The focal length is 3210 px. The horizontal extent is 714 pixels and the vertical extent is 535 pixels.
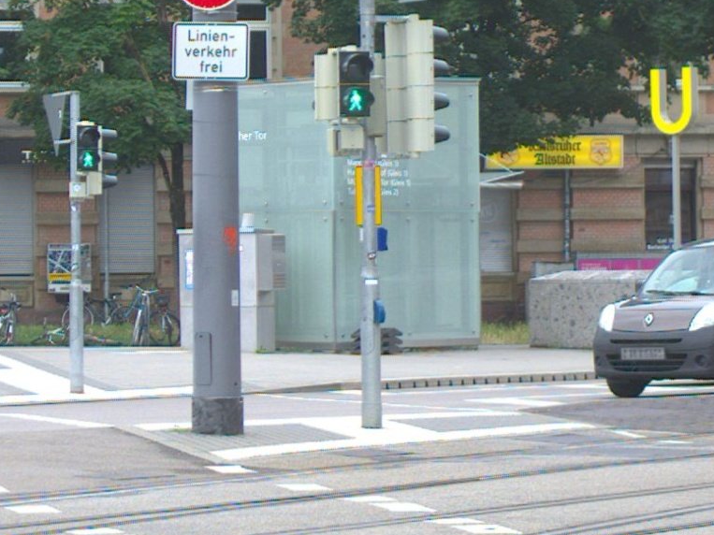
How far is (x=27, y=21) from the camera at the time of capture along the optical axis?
67.3m

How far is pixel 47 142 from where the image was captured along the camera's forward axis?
220ft

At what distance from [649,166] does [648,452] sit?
4592 cm

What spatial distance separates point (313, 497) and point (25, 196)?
160 feet

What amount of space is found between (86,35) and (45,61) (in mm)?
1044

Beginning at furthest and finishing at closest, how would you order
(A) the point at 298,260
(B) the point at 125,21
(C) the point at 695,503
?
(B) the point at 125,21
(A) the point at 298,260
(C) the point at 695,503

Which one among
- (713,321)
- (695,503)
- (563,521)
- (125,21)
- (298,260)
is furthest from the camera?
(125,21)

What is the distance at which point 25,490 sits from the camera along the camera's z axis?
1978cm

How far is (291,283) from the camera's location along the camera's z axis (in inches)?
1876

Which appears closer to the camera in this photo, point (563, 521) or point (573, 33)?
point (563, 521)

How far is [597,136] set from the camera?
6899 cm

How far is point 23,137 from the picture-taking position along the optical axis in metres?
67.0

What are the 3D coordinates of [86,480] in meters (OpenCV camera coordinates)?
(-1.74, 1.36, 20.57)

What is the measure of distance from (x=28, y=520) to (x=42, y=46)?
175 ft

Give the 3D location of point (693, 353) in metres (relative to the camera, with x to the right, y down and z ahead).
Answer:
(3.46, 0.88, 33.29)

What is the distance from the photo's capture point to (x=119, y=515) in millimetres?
17901

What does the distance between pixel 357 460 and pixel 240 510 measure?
441cm

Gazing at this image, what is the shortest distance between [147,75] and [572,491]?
4120 centimetres

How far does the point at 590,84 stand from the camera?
61.1m

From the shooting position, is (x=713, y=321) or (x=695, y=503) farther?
(x=713, y=321)

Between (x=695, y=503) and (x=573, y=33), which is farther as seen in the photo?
(x=573, y=33)

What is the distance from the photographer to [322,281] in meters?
48.6

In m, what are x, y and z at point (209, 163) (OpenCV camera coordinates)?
(-2.81, -1.97, 60.90)
